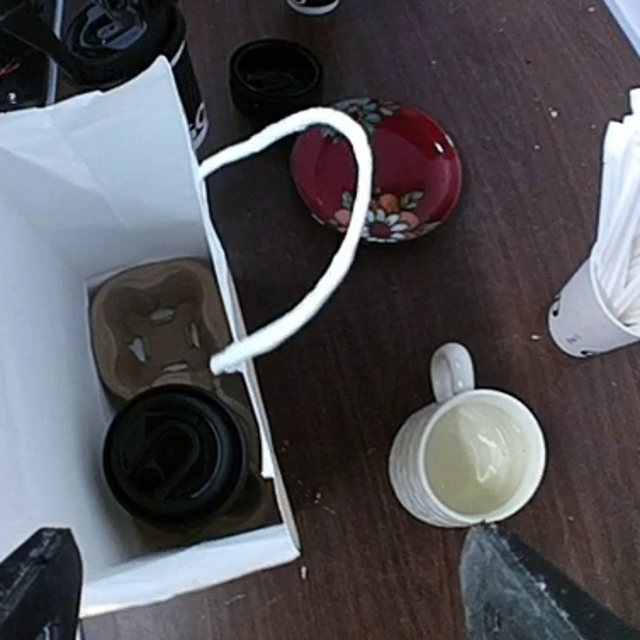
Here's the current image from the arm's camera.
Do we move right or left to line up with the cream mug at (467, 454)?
Right.
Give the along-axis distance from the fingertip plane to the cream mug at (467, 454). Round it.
0.26 metres.
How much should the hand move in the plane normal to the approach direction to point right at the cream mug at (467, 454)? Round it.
Right: 0.16 metres and down: 0.22 metres.
